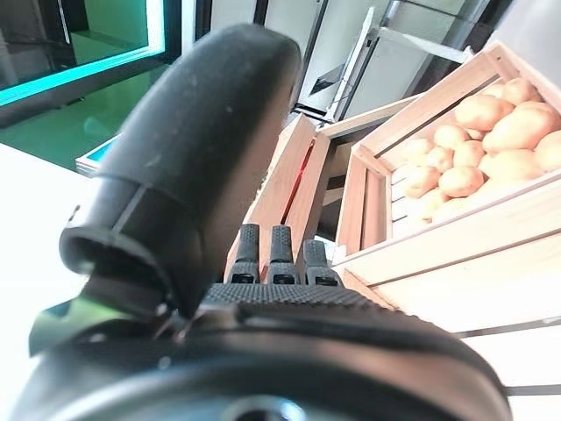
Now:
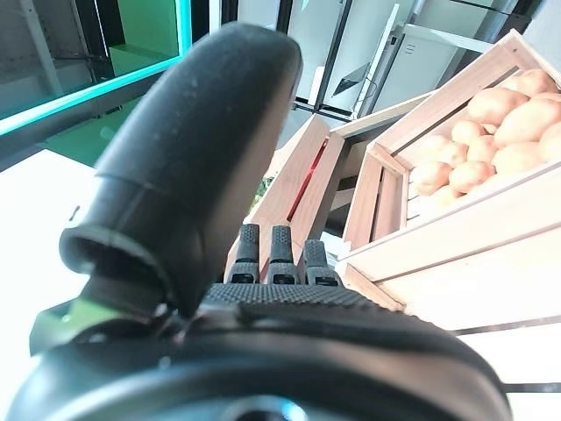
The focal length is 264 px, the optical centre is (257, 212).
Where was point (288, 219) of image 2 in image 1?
[283, 220]
